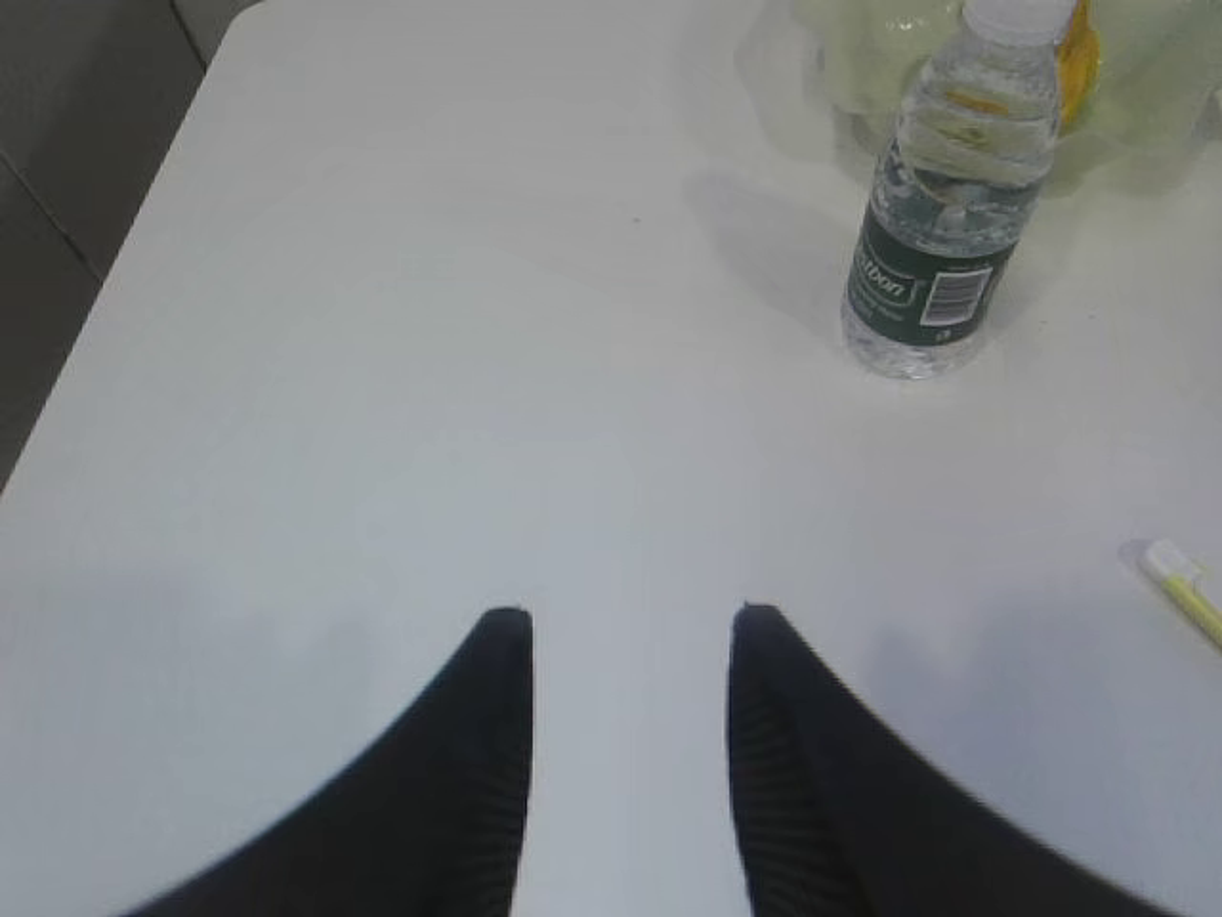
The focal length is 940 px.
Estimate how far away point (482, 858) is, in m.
0.09
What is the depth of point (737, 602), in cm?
35.8
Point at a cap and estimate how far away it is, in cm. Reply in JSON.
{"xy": [1024, 27], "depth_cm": 28.0}
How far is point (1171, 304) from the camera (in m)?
0.43
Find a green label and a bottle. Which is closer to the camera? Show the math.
Green label: at (919, 297), depth: about 36.4 cm
Bottle: at (965, 163), depth: about 31.9 cm
Comparison: 31.9 < 36.4
Closer to the camera: bottle
